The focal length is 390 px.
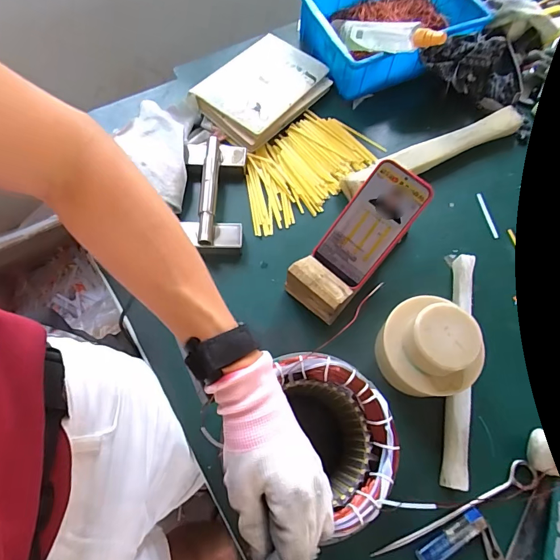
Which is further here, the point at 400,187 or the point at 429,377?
the point at 400,187

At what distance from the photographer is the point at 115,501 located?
34.0 centimetres

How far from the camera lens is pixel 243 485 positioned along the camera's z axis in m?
0.27

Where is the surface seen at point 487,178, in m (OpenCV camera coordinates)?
(0.334, -0.163, 0.636)

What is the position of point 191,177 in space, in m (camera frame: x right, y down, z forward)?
(-0.137, -0.159, 0.613)

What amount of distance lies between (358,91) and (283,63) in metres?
0.14

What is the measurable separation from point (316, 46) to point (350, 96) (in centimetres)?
10.4

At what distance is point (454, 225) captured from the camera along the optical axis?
1.989 feet

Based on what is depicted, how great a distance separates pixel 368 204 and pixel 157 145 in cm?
31.5

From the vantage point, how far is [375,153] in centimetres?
65.4

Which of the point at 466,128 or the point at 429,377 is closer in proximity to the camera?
the point at 429,377

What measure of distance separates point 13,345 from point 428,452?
460 millimetres

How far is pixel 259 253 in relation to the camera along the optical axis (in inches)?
22.71

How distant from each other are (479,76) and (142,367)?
0.71 meters

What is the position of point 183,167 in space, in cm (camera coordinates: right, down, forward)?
(-14.0, -16.3, 57.2)

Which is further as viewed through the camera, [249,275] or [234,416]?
[249,275]

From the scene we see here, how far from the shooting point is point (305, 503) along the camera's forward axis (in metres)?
0.26

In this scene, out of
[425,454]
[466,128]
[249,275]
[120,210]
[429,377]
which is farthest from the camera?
[466,128]

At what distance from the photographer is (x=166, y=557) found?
1.682 feet

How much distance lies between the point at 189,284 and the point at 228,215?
0.34 m

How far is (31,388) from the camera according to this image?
274 millimetres

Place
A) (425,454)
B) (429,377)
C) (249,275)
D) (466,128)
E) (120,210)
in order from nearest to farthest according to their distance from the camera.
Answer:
(120,210), (429,377), (425,454), (249,275), (466,128)

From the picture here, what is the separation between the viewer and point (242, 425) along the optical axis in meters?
0.28
